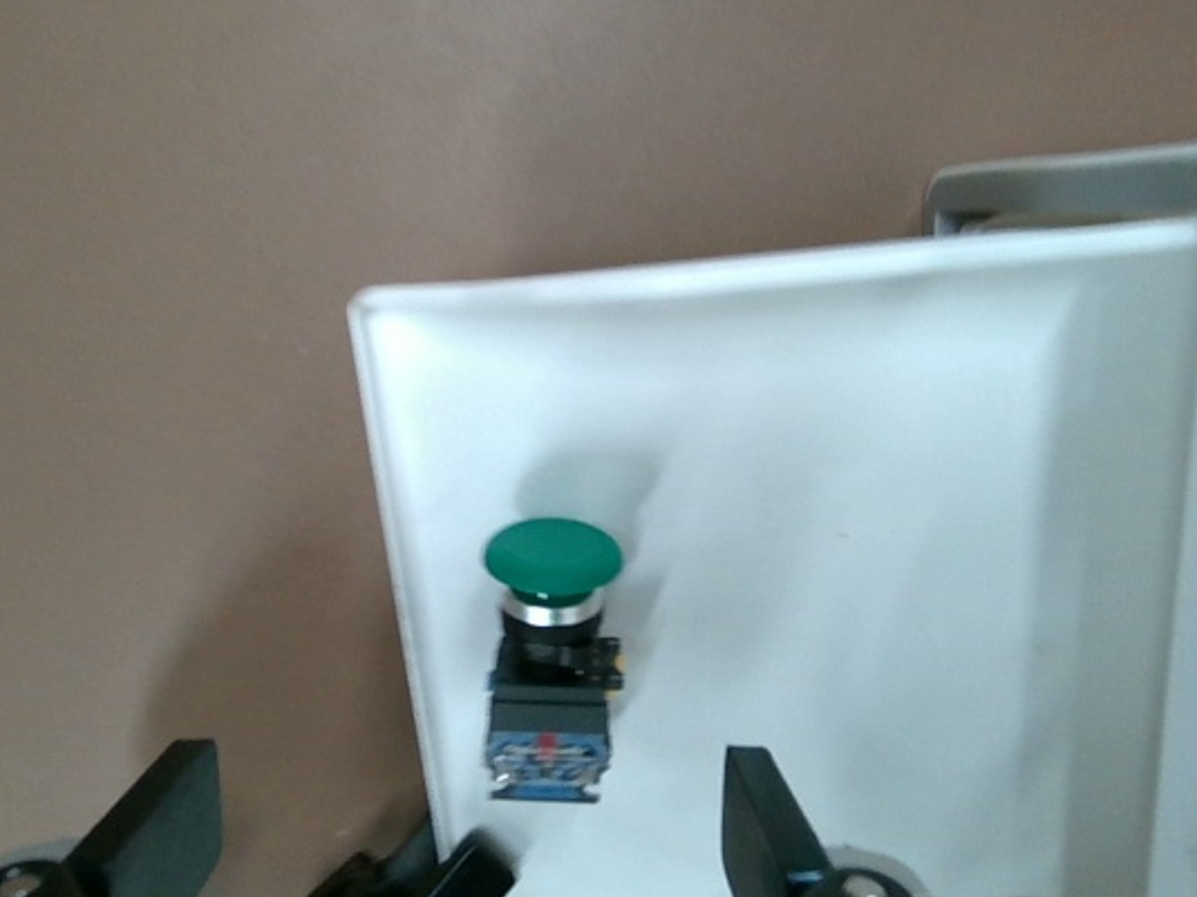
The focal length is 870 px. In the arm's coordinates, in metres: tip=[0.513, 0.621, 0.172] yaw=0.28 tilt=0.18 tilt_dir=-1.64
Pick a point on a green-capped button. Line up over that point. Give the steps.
Green-capped button: at (553, 560)
Spot straight below the gripper: (508, 601)
Gap right in the image ≈ 0.012 m
Gap up in the image ≈ 0.009 m
Image right, in the arm's axes = (cos(yaw), sin(yaw)) = (cos(0.28), sin(0.28)) = (0.961, 0.276)
Image up, in the arm's axes = (-sin(yaw), cos(yaw)) = (-0.276, 0.961)
Move = gap right × image right + gap up × image up = 0.012 × (0.961, 0.276) + 0.009 × (-0.276, 0.961) = (0.009, 0.012) m
Target = tip + move = (0.513, 0.621) + (0.009, 0.012) = (0.522, 0.633) m
Distance to move = √(0.009² + 0.012²) = 0.015 m
Lined up before the move (within 0.02 m)? 0.015 < 0.02, so yes
